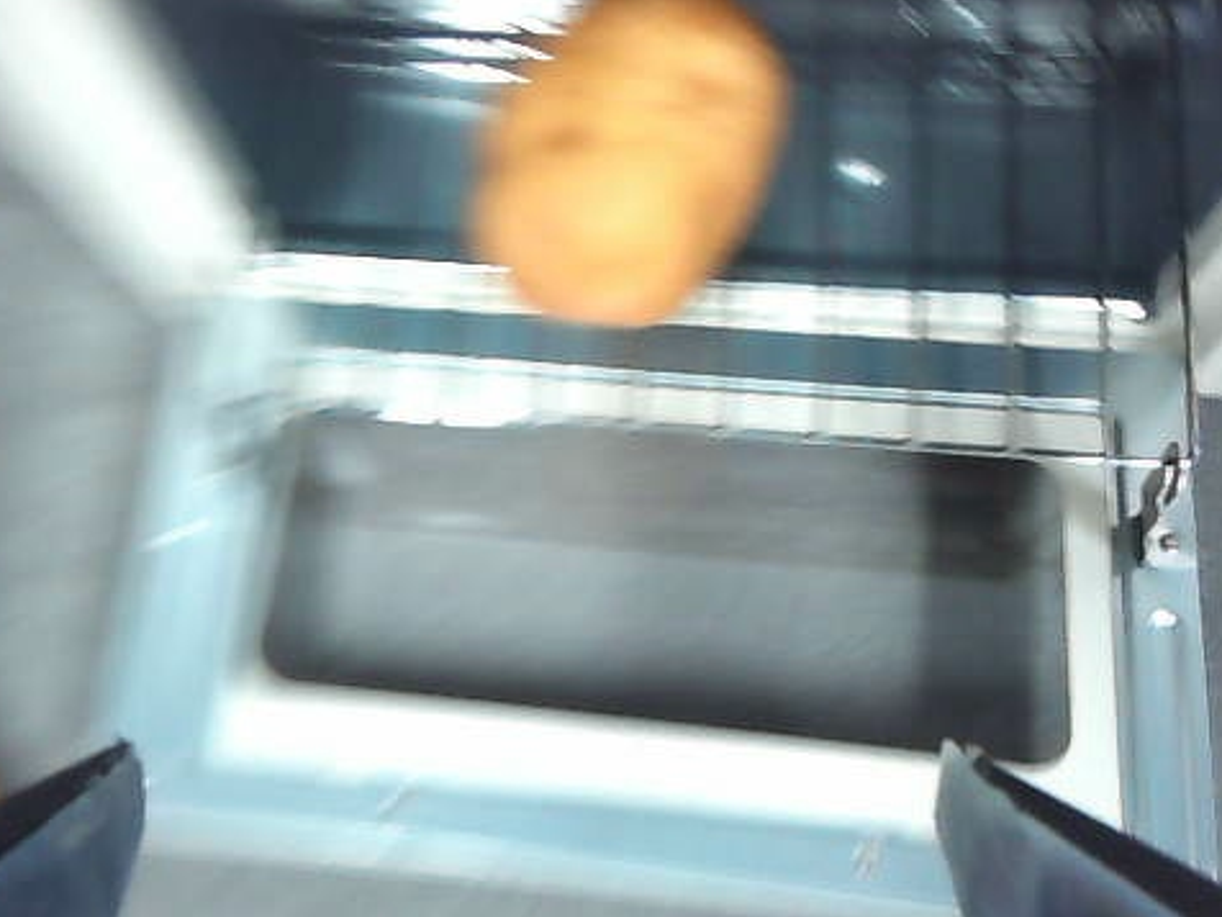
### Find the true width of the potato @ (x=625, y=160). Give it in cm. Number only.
7.5

